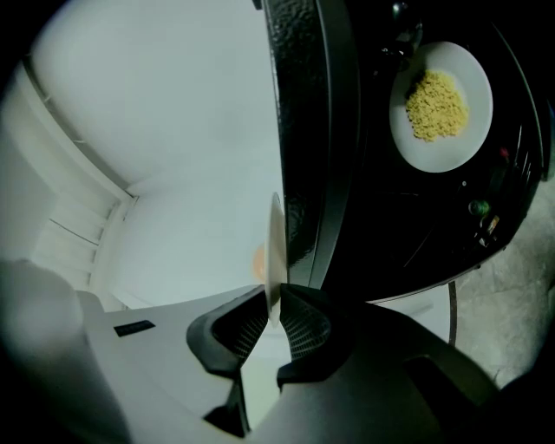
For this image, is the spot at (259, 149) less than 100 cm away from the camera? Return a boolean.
true
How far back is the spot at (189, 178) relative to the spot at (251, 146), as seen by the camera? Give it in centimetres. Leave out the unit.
18.4
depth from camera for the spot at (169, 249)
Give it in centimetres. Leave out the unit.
68.8
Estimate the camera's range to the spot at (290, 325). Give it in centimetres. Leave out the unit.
8.5
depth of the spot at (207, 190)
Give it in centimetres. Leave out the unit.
81.4
